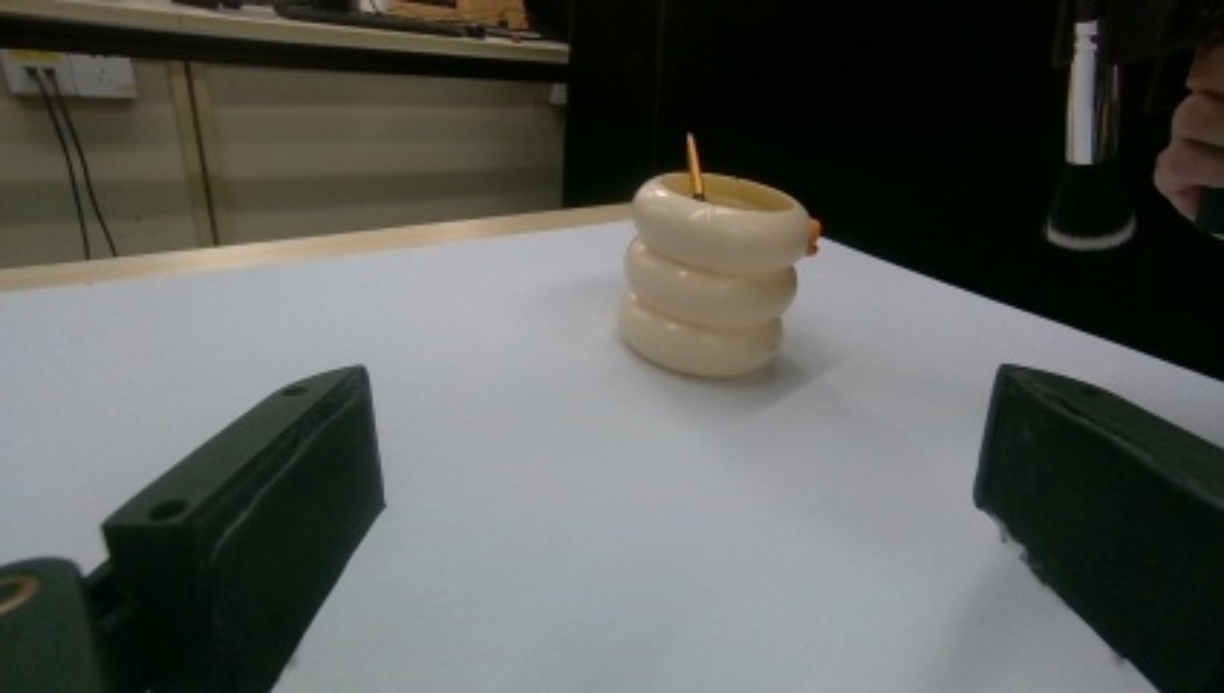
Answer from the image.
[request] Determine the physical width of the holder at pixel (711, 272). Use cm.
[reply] 10 centimeters
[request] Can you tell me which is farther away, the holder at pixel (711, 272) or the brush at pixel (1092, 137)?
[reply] the holder
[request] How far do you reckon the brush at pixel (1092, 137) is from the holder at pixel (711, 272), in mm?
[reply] 170 millimeters
